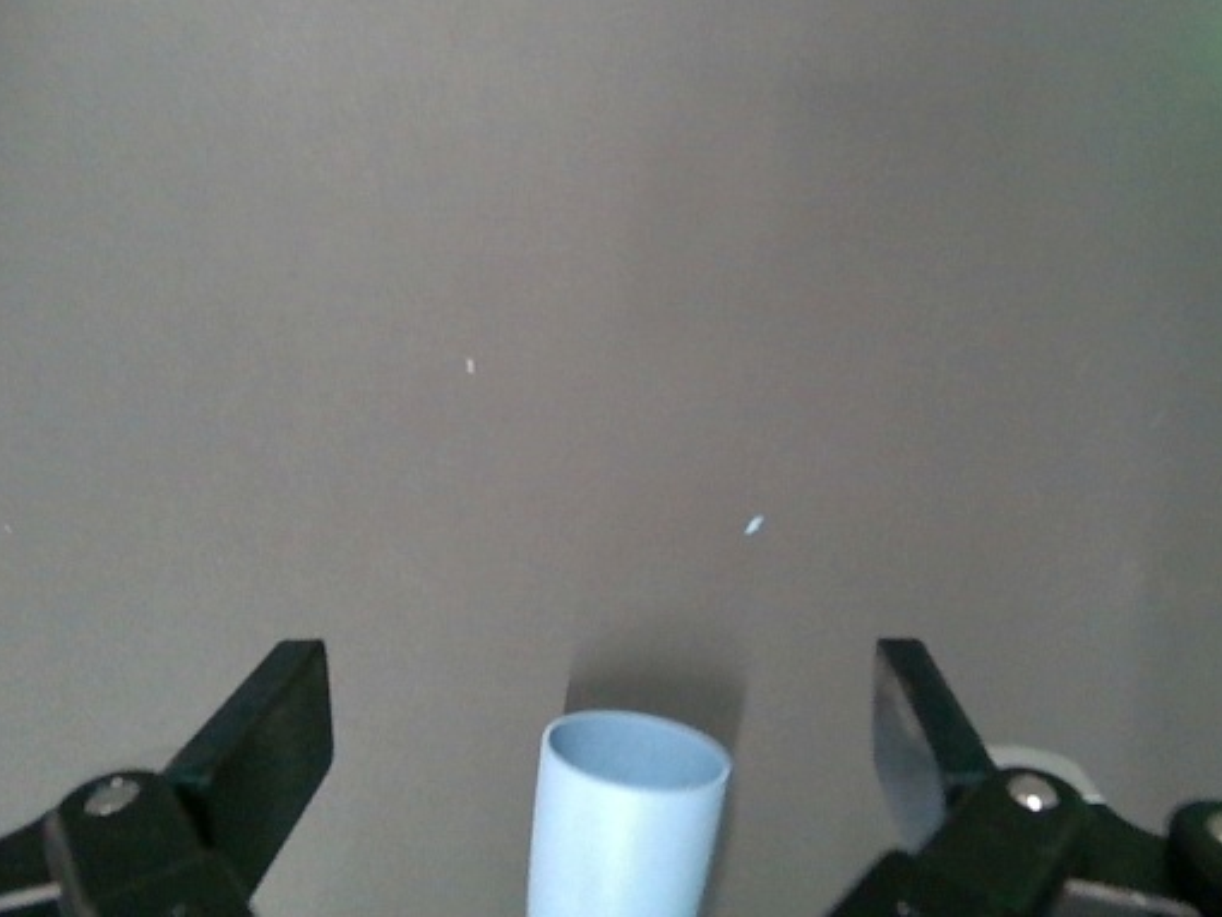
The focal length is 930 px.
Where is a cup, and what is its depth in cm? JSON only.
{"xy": [598, 870], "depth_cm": 35.5}
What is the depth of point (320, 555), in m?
0.411
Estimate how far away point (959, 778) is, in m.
0.112
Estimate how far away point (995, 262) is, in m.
0.476
